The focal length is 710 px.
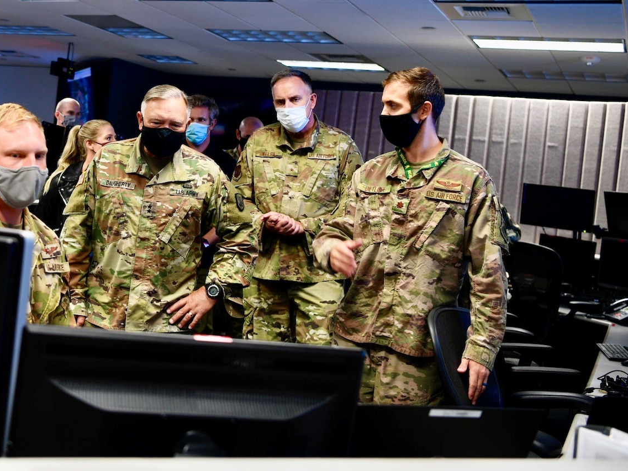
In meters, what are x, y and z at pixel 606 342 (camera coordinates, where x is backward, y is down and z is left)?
(-4.10, 0.61, -1.68)

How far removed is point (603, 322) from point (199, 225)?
3265 mm

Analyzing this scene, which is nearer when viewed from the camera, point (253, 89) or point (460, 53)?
point (460, 53)

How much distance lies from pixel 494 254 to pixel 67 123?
189 inches

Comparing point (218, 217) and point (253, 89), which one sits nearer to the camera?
point (218, 217)

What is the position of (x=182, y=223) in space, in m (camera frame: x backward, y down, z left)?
(-2.48, -0.04, 0.46)

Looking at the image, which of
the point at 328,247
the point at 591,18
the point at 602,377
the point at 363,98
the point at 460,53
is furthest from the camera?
the point at 363,98

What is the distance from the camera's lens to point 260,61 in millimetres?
9451

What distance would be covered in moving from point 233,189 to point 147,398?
1.77 m

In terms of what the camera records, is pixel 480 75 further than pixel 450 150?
Yes

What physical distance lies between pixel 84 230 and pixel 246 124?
301cm

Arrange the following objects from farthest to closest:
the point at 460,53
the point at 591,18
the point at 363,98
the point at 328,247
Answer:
1. the point at 363,98
2. the point at 460,53
3. the point at 591,18
4. the point at 328,247

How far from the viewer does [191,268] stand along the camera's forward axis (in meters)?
2.54

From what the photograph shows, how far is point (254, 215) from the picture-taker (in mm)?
3168

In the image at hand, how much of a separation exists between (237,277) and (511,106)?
7.39m

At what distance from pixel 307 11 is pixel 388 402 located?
4.81 metres

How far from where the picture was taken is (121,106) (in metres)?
11.3

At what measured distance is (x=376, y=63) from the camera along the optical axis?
8.68 metres

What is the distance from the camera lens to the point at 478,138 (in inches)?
361

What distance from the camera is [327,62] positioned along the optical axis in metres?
9.03

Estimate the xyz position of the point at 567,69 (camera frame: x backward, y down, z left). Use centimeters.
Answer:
(-767, -179, -273)

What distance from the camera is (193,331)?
257 centimetres

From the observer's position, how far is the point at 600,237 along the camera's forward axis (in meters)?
6.05
